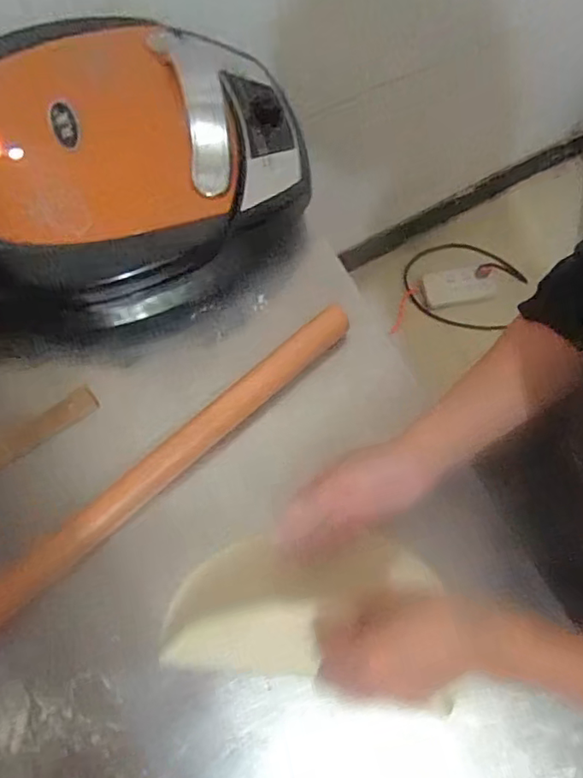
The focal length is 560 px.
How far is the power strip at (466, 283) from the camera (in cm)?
150.7
